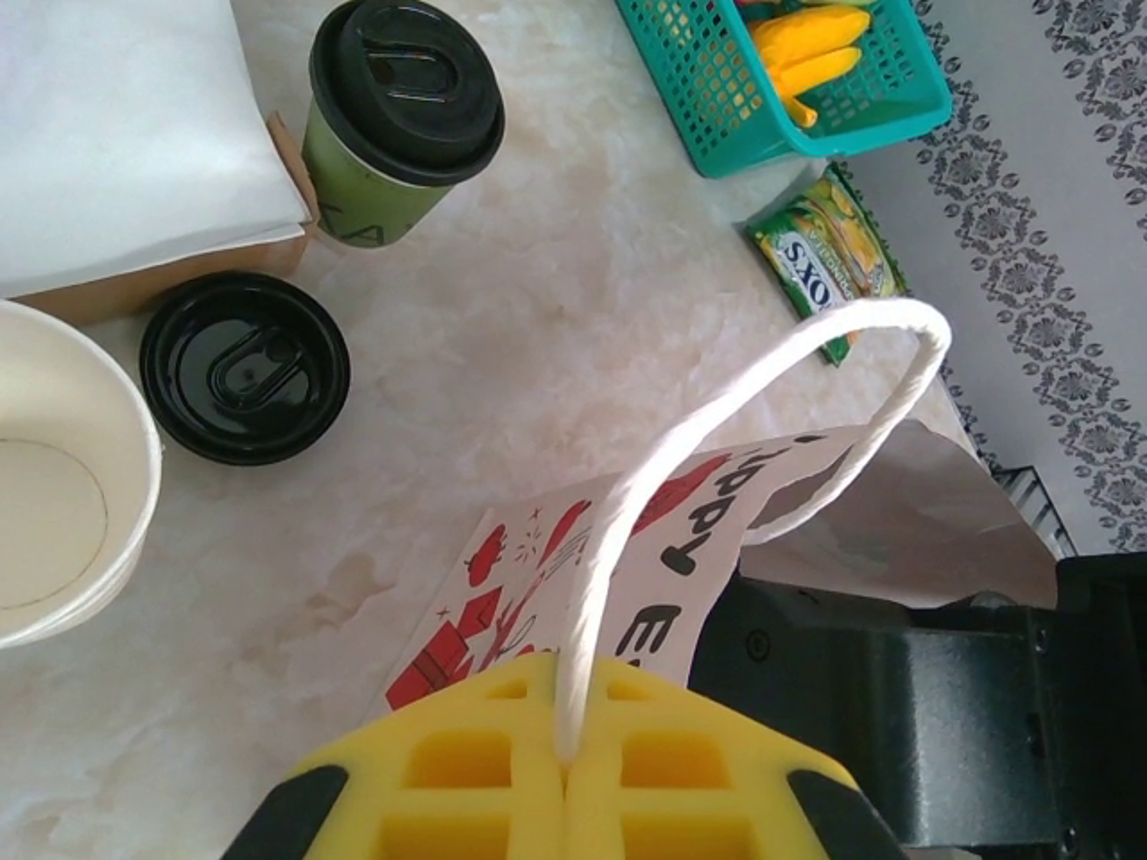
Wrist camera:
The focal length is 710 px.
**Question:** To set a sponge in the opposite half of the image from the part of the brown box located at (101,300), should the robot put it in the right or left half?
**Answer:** right

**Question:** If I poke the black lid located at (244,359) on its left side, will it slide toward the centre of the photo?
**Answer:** yes

